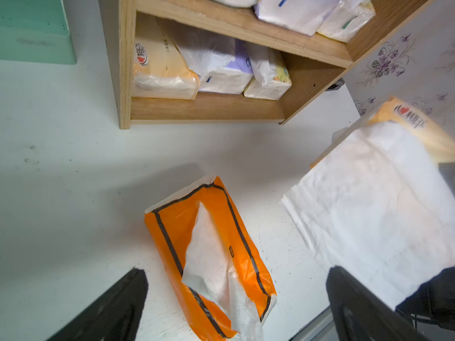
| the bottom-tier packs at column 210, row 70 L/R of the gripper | Left. |
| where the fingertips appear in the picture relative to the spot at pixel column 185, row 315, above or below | Above. |
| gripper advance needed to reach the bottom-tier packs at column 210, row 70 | 24.6 centimetres. |
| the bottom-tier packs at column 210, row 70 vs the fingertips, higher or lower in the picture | Higher. |
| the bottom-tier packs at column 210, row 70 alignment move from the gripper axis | Left: 4.0 centimetres, then up: 8.2 centimetres. |
